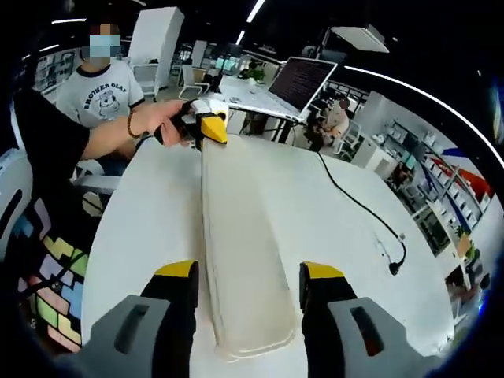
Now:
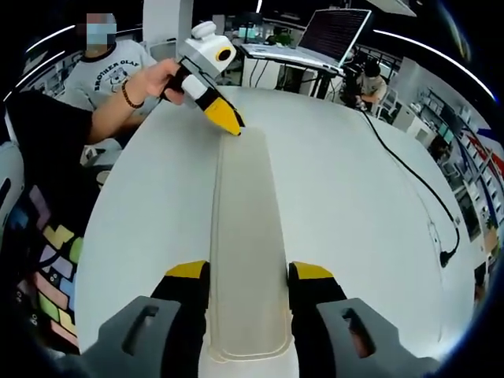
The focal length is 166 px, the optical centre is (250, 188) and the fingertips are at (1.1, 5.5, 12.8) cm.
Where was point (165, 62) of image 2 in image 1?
[169, 105]
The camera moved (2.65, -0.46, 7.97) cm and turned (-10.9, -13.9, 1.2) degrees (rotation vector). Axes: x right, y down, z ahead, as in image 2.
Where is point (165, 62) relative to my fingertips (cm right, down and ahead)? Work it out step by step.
Match in image 1: (169, 105)
Lens distortion: too large to triangulate
Estimated depth ~ 15.6 cm
Right of the camera ~ -11.7 cm
Down from the camera ~ -17.3 cm
Offset = (right, down, depth) - fingertips = (-11.7, -17.3, 15.6) - (1.1, 5.5, 12.8) = (-12.8, -22.8, 2.8) cm
Would closing now pinch that exact spot? no
